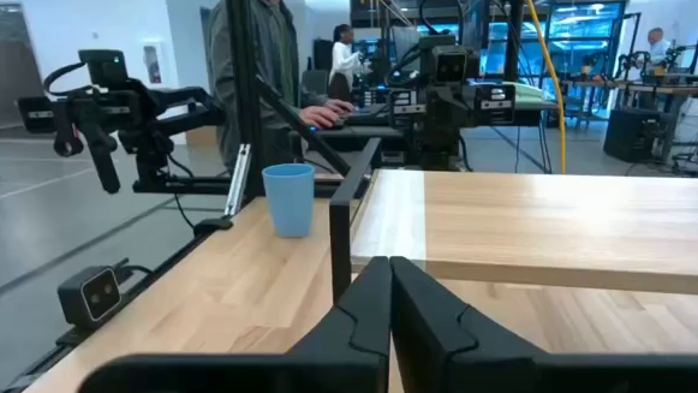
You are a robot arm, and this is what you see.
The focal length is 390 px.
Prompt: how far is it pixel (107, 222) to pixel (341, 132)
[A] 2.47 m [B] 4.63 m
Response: A

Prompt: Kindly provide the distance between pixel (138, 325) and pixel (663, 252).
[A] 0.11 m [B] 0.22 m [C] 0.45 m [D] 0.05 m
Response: C

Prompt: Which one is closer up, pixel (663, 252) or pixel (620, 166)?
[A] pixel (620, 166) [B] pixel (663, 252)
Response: B

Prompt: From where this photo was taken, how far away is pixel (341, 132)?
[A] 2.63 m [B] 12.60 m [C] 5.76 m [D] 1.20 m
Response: D

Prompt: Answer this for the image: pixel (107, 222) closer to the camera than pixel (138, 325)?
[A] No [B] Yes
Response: A

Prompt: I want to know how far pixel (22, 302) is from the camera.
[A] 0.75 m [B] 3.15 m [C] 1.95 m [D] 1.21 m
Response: C

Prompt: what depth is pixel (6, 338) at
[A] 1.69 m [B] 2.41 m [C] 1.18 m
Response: A

